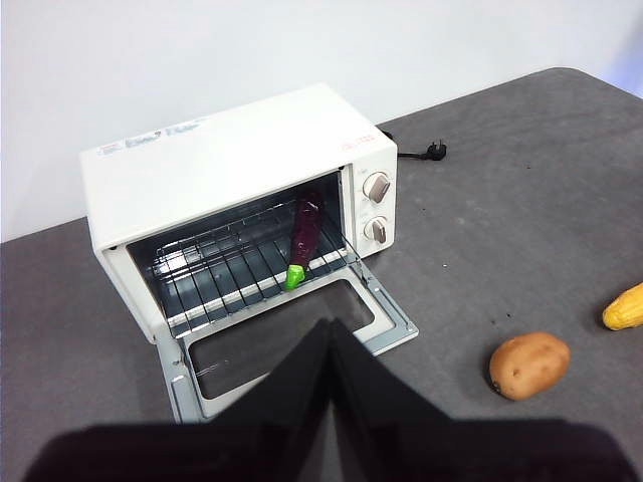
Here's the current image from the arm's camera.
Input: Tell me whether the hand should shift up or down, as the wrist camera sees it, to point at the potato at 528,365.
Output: Needs to go down.
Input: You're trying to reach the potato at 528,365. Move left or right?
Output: Right!
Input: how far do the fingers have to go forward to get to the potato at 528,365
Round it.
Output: I'd say 31 cm.
